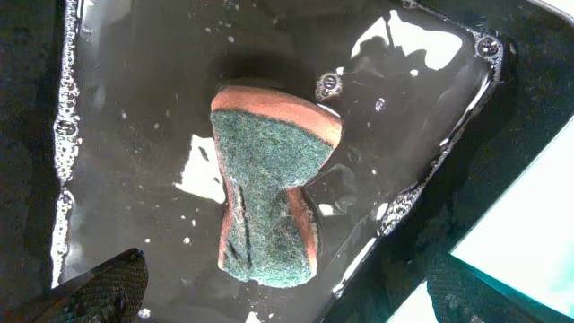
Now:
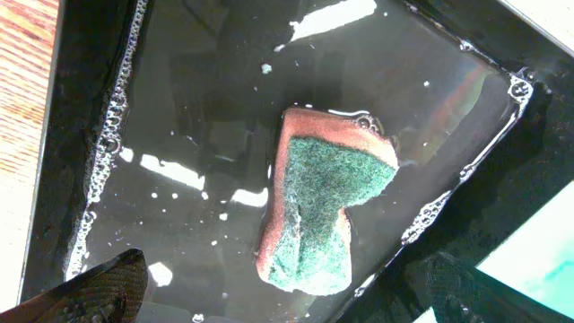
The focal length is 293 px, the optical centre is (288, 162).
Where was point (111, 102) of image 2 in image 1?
[62, 86]
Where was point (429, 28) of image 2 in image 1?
out of view
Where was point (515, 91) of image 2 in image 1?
[483, 50]
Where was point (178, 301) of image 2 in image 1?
[156, 288]
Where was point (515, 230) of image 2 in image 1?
[484, 214]
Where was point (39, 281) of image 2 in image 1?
[13, 253]
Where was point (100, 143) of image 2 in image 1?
[57, 125]
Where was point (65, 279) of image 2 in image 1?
[52, 258]
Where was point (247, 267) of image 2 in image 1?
[215, 256]
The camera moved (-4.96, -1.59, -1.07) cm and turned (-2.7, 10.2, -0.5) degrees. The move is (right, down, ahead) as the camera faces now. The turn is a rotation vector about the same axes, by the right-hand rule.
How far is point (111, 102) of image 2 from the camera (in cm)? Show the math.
Match in image 1: (62, 86)
Lens distortion: small
Without the rotation = (62, 86) rotated by (2.7, -10.2, 0.5) degrees = (-39, 53)
Parallax in x = -39 - 111 = -150 px
Pixels from centre = -39 - 288 = -327 px
Depth = (focal length × move right - pixels from centre × move ahead) / parallax = (293 × (-4.96) - (-327) × (-1.07)) / (-150) = (-1453.28 - 349.89) / (-150) = -1803.17 / (-150) = 12.0 cm
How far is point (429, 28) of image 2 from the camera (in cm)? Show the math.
Match in image 1: out of view, so can't triangulate
Depth by eye ≈ 11.7 cm
